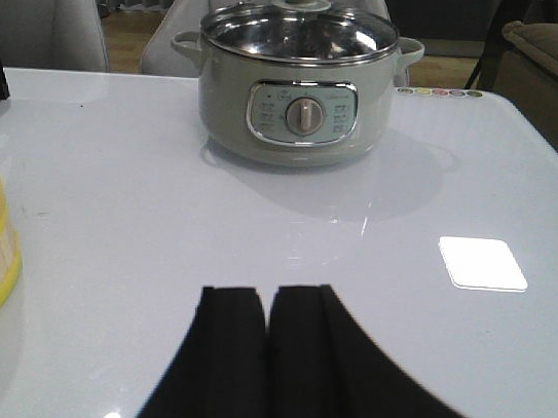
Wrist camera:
front-most of point (x=0, y=237), point (x=256, y=355): Point (x=256, y=355).
line length point (x=199, y=334) to point (x=256, y=355): 0.012 meters.
point (x=430, y=226) farther than point (x=199, y=334) by: 0.431 meters.
point (x=220, y=175) depth from viewpoint: 0.589 meters.
measured distance point (x=474, y=122) to point (x=0, y=237): 0.625 meters.
3D distance between point (x=430, y=226) and point (x=220, y=175): 0.239 meters.
point (x=137, y=395) camera depth: 0.351 meters.
distance camera to point (x=474, y=122): 0.740 meters.
